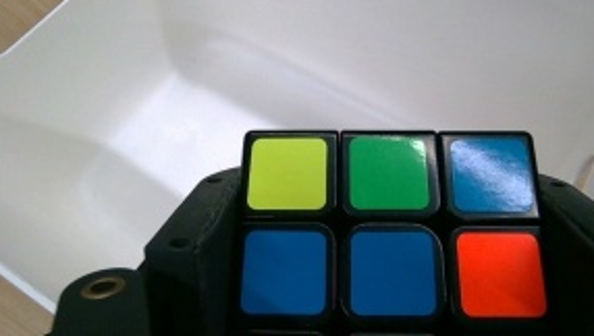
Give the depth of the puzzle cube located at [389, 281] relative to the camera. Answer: approx. 3.2 inches
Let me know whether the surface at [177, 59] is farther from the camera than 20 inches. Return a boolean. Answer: false
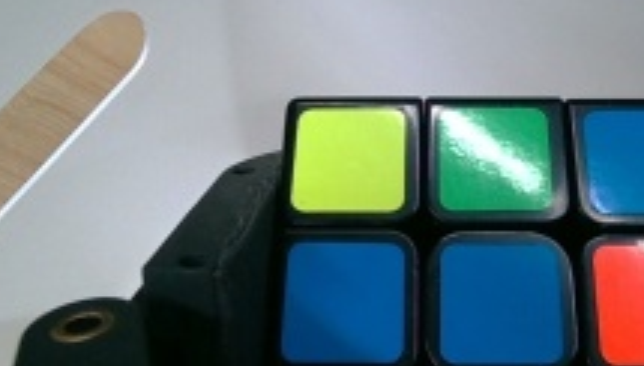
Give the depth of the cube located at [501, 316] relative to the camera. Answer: approx. 3.1 inches
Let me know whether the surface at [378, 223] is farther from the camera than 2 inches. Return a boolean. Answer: true
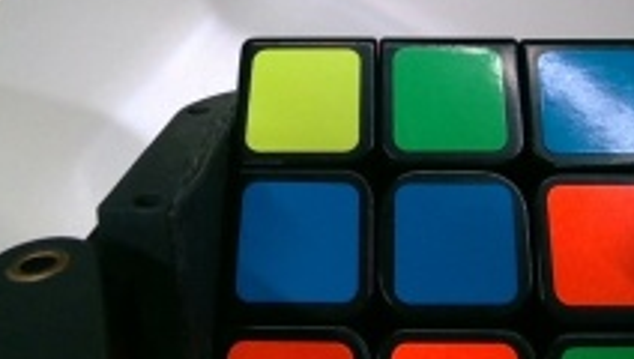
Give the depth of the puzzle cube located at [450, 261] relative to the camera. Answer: approx. 3.2 inches
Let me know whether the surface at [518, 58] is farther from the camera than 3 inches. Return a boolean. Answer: true
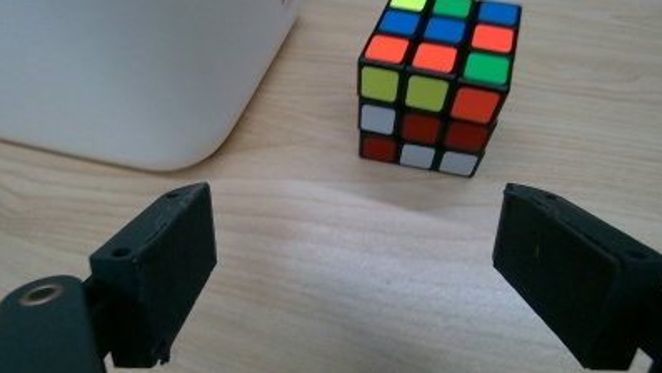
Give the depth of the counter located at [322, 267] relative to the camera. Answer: approx. 6.0 inches
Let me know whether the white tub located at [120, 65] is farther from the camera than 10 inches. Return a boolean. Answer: false
